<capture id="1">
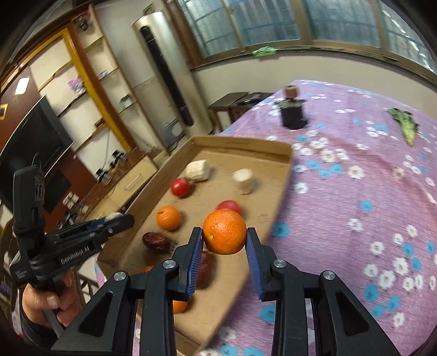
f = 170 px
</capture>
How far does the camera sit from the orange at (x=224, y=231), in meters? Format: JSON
{"answer_m": 0.110}

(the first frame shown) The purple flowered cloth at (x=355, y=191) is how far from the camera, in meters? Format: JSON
{"answer_m": 0.185}

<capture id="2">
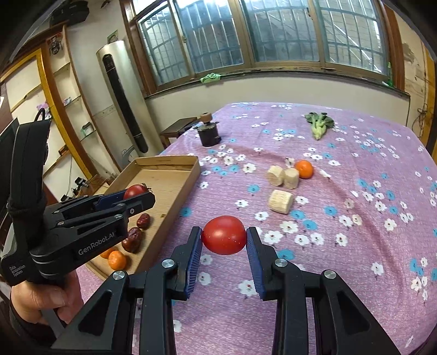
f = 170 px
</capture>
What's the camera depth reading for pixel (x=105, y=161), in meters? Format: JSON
{"answer_m": 1.741}

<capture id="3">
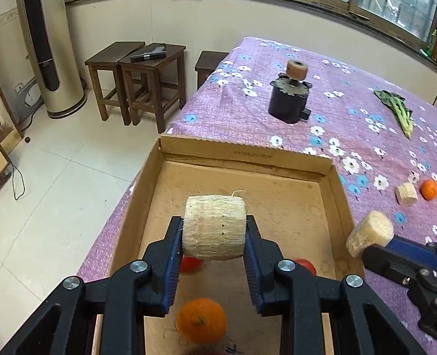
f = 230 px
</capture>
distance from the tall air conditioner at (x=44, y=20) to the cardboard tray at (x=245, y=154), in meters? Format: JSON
{"answer_m": 1.633}

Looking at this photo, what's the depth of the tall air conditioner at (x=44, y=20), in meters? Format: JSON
{"answer_m": 0.884}

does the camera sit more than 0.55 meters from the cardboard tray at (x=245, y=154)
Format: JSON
{"answer": false}

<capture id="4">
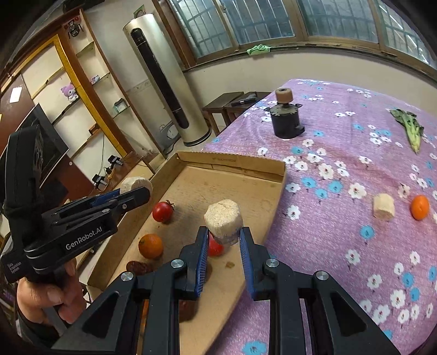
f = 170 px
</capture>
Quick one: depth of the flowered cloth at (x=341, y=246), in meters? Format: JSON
{"answer_m": 0.148}

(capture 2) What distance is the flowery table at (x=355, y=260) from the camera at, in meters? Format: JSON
{"answer_m": 0.157}

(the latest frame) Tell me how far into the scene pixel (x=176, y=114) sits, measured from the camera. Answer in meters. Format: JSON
{"answer_m": 1.678}

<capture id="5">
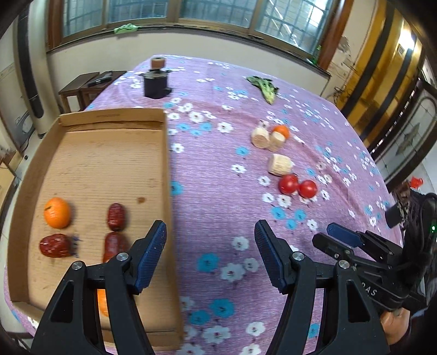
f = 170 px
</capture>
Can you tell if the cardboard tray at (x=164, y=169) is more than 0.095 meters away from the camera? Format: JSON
{"answer": true}

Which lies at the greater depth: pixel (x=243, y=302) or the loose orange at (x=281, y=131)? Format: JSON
{"answer": "loose orange at (x=281, y=131)"}

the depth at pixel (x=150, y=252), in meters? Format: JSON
{"answer_m": 0.084}

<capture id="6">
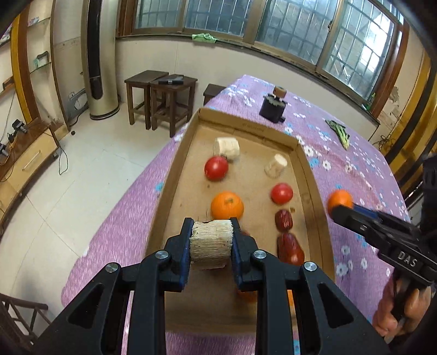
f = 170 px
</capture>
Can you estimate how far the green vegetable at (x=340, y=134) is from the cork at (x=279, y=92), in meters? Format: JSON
{"answer_m": 0.318}

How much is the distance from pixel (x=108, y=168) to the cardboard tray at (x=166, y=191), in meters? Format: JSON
{"answer_m": 1.205}

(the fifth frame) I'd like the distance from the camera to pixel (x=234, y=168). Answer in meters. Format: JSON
{"answer_m": 0.250}

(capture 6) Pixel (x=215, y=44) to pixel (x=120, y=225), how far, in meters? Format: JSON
{"answer_m": 1.447}

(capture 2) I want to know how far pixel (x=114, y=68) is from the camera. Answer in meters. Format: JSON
{"answer_m": 1.144}

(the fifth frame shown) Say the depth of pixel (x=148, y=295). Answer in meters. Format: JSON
{"answer_m": 0.129}

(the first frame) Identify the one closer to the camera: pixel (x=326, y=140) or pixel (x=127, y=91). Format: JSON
{"answer": "pixel (x=326, y=140)"}

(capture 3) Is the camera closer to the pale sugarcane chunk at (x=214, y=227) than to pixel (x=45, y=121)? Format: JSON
{"answer": true}

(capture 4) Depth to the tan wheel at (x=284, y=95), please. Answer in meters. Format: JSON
{"answer_m": 0.255}

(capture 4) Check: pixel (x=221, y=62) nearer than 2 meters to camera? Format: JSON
{"answer": true}

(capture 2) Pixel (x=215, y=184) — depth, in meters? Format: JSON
{"answer_m": 0.336}

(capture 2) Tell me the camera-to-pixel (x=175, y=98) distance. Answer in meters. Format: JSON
{"answer_m": 1.624}

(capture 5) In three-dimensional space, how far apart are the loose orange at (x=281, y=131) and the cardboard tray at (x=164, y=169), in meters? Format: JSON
{"answer_m": 0.227}

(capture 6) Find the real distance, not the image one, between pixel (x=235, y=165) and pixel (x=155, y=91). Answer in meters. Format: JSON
{"answer_m": 1.246}

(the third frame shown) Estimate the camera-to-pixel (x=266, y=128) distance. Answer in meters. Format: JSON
{"answer_m": 0.310}

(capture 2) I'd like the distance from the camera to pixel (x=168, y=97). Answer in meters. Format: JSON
{"answer_m": 1.650}

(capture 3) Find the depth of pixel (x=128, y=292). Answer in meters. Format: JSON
{"answer_m": 0.065}

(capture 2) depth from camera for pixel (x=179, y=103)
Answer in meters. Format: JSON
{"answer_m": 1.643}

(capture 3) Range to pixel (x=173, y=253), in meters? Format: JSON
{"answer_m": 0.090}

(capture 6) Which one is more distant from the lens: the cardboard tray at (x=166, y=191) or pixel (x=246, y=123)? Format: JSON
{"answer": "pixel (x=246, y=123)"}

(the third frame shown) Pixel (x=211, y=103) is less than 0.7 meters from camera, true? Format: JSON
{"answer": true}

